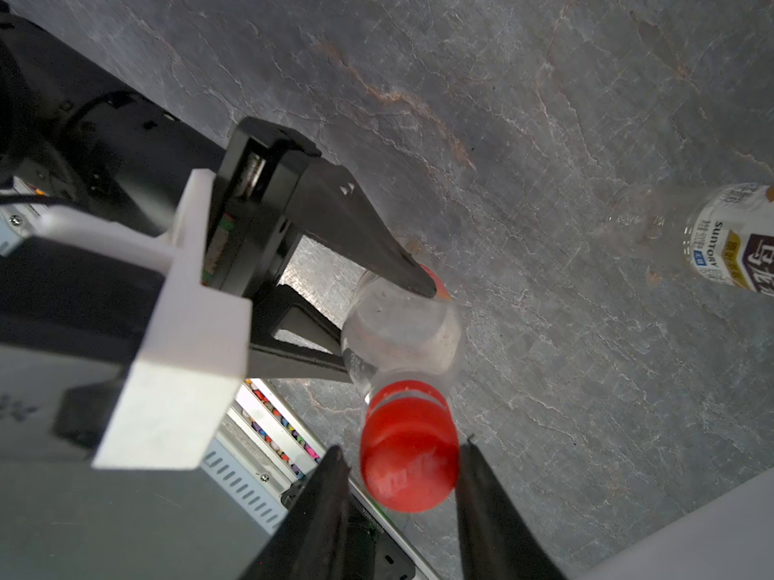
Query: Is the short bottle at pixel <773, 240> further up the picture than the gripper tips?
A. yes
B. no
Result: A
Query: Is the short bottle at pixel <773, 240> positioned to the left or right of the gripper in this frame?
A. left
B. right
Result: B
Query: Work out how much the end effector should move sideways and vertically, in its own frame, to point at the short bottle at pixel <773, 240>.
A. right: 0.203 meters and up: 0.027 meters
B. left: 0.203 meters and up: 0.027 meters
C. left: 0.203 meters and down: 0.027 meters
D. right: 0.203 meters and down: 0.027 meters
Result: A
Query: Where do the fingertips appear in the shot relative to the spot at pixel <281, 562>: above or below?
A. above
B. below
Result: A
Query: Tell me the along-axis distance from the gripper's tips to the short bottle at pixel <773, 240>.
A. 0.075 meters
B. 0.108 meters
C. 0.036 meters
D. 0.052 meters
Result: B
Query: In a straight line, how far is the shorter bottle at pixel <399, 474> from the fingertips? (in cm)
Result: 0.8 centimeters.
